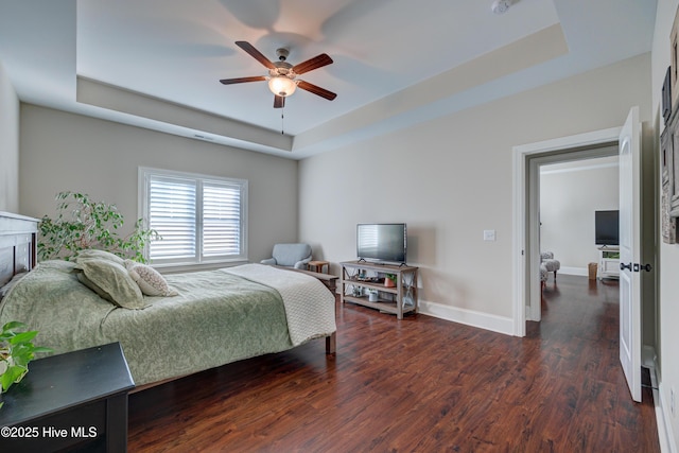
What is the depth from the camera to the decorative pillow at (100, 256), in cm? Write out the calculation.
Edges: (75, 256), (124, 260)
Physical span across the line of sight ≈ 39.3 cm
Span in the image = √((124 - 75)² + (260 - 256)²) = 49 px
Focal length ≈ 310 px
Depth = focal length × physical span / span in the image = 310 × 39.3 / 49 = 248.6 cm
